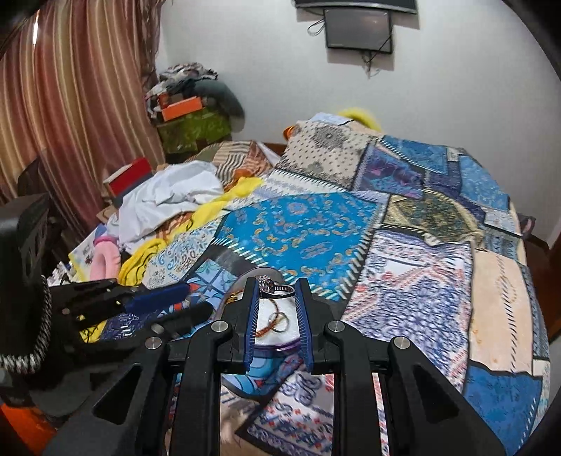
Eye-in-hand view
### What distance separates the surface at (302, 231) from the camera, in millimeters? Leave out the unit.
323

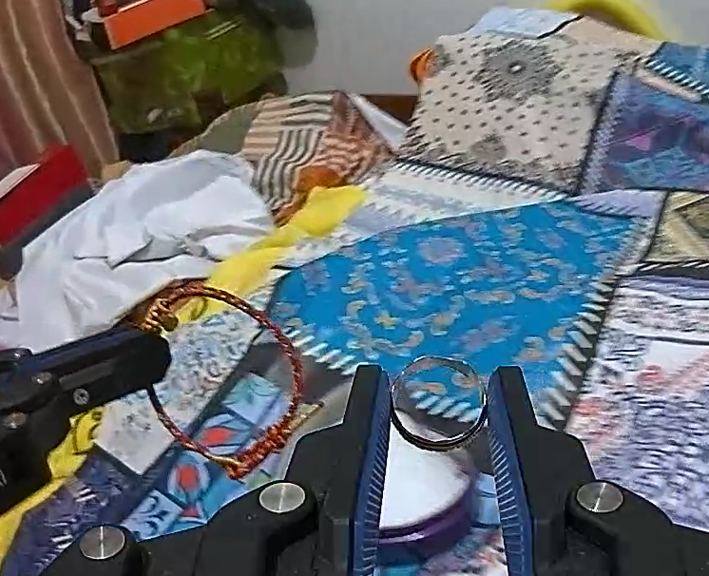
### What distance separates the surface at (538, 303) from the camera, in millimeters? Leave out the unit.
368

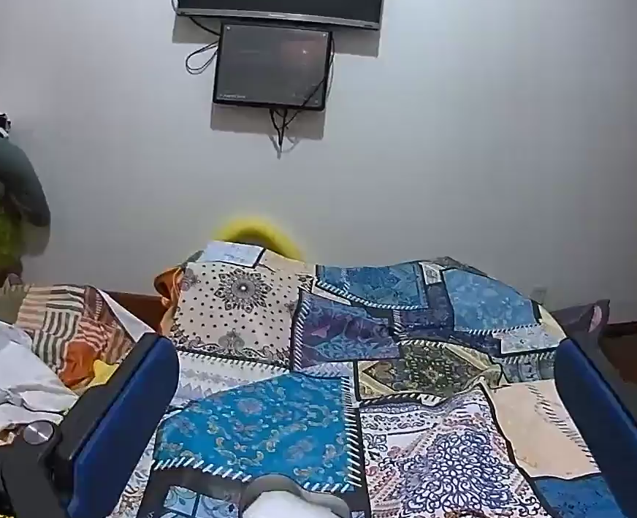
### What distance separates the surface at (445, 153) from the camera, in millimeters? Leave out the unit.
1645

